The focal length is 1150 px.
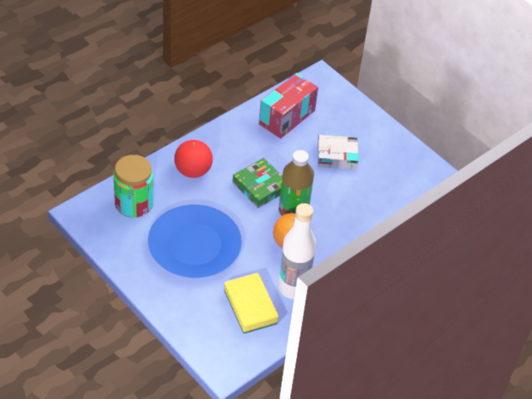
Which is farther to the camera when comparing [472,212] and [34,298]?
[34,298]

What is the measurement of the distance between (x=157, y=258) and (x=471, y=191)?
0.71 meters

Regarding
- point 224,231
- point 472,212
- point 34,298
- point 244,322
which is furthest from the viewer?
point 34,298

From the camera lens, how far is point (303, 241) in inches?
81.97

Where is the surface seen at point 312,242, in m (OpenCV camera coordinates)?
(0.084, 0.078, 2.096)

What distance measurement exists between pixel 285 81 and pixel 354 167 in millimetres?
243

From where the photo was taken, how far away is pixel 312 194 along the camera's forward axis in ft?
7.80

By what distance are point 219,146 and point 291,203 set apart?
0.25 m

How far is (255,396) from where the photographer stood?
310.9 centimetres

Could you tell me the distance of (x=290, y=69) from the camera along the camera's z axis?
3958 millimetres

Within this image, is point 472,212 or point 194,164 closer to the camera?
point 472,212

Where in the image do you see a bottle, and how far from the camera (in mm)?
(296, 184), 2240 mm

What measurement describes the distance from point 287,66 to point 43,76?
82.9 cm

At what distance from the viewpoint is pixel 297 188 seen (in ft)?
7.38

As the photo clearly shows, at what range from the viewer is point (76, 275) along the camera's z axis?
3.33m

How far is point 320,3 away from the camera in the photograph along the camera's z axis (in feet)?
13.77

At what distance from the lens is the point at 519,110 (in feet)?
8.01

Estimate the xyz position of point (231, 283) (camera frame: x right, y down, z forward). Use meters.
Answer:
(-0.066, 0.160, 2.180)
